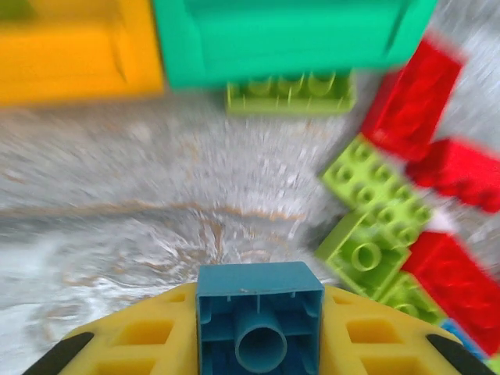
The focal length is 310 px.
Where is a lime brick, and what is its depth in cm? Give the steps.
Pixel: (289, 94)
Opposite edges: (226, 99), (355, 91)
Size in pixels = sqrt((355 - 226)^2 + (99 - 91)^2) = 129 px
Real size ≈ 6.5 cm
Distance from the camera = focal length * real size / size in pixels = 310 * 6.5 / 129 = 15.6 cm
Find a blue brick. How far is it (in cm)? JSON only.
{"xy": [259, 300], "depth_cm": 7.6}
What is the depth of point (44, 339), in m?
0.142
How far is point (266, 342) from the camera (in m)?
0.077
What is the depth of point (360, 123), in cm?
17.8
